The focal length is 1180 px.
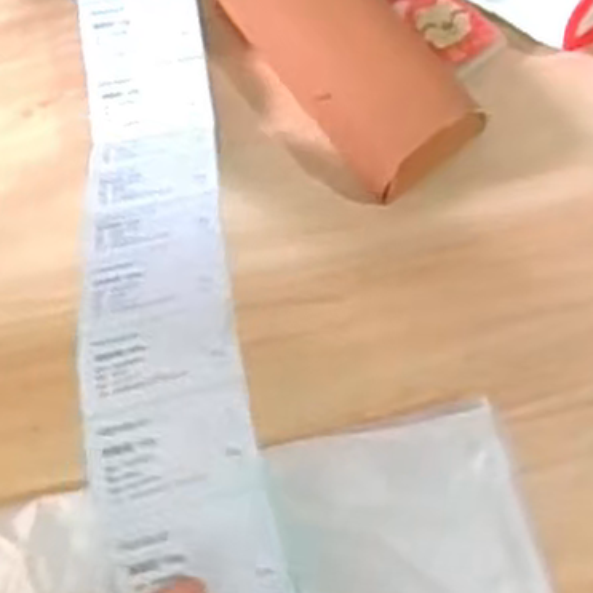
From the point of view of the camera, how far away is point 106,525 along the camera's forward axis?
0.40m

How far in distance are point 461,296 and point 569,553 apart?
0.13 meters

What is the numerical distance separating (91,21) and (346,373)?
0.751 ft

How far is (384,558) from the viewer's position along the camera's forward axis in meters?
0.52

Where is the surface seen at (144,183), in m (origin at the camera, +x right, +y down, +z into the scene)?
(-0.068, -0.051, 0.531)

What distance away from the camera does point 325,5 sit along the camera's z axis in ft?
1.86

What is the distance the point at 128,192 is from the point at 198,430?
0.15 meters

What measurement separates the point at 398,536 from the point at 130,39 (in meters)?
0.29

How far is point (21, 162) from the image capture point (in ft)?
1.98

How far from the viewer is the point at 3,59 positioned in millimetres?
631

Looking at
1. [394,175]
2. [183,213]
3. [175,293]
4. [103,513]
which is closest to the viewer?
[103,513]

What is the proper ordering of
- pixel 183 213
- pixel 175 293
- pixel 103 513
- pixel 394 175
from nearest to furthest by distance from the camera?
pixel 103 513 → pixel 175 293 → pixel 183 213 → pixel 394 175

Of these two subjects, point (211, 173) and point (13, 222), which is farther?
point (13, 222)

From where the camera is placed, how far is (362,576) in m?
0.52

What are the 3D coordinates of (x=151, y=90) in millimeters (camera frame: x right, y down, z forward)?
(-72, -103, 595)

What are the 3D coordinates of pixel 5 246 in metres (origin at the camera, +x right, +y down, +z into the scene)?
(-0.143, -0.024, 0.585)

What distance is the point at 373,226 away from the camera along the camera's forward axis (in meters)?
0.58

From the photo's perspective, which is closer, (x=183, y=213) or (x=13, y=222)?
(x=183, y=213)

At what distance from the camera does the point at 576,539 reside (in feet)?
1.67

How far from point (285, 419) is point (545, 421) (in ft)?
0.39

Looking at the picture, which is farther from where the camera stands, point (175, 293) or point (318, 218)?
point (318, 218)

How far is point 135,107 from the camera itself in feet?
1.95

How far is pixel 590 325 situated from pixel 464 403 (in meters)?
0.07
